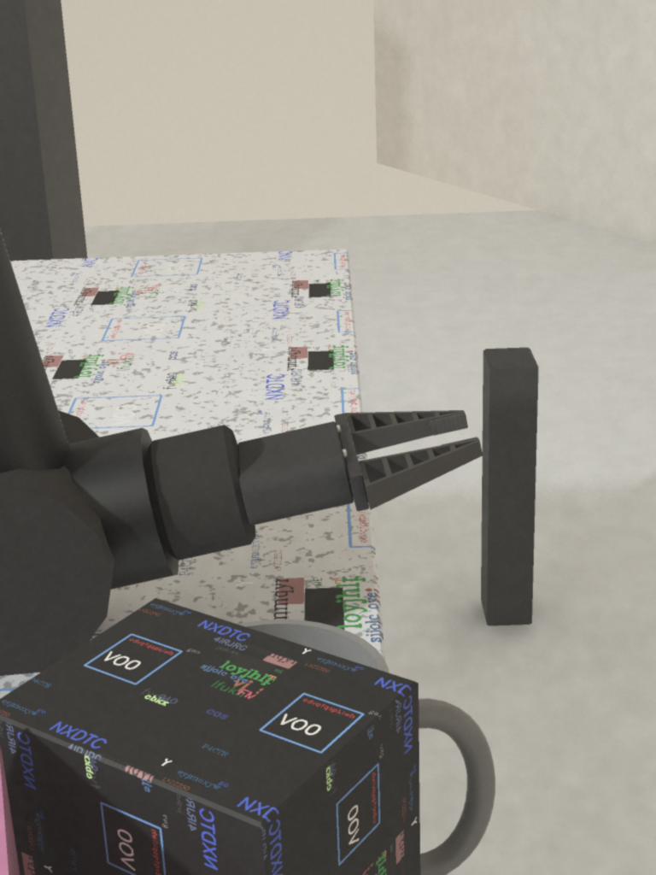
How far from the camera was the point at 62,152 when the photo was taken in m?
3.110

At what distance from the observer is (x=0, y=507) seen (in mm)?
593

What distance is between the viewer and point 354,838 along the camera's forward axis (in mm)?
330

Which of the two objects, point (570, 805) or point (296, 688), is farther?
point (570, 805)

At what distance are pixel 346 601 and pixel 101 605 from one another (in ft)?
0.503

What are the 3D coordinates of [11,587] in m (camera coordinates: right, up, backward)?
(-0.141, -0.067, -0.608)

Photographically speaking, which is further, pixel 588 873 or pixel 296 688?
pixel 588 873

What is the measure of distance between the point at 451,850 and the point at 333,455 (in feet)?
0.676

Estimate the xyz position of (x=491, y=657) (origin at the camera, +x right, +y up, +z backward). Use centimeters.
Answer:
(24.3, -32.7, -203.7)

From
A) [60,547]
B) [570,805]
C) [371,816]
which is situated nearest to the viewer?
[371,816]

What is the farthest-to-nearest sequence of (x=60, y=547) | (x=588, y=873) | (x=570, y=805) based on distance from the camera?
(x=570, y=805)
(x=588, y=873)
(x=60, y=547)

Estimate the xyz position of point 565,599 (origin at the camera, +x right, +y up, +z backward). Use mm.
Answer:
(381, -259, -2191)

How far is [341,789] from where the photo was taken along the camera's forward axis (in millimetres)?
320

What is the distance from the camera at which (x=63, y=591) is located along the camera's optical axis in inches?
24.07

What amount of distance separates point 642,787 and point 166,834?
5.025 feet

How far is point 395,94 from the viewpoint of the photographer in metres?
5.321

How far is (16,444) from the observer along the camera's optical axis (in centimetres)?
60.5

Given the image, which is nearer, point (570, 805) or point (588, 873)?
point (588, 873)

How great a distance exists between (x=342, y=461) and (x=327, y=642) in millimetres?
157

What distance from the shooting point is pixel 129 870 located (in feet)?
1.069

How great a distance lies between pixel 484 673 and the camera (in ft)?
6.549

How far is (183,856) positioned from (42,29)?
284.9 cm

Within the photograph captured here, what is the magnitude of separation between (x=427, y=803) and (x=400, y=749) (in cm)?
143.6
